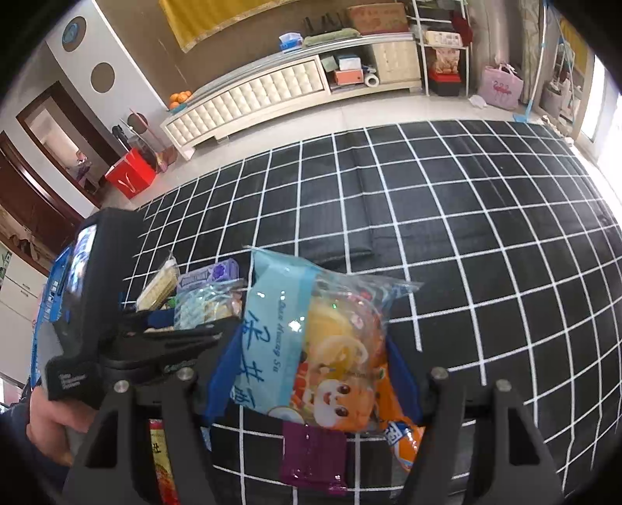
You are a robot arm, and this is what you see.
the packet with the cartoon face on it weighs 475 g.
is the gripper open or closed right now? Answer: open, around a packet
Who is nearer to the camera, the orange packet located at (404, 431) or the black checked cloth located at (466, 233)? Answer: The orange packet.
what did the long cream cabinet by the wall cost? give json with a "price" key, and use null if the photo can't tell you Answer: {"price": null}
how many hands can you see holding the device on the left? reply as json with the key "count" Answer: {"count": 1}
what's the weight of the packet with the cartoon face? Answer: the packet with the cartoon face weighs 475 g.
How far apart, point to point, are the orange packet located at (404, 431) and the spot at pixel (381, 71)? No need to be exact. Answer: 157 cm.
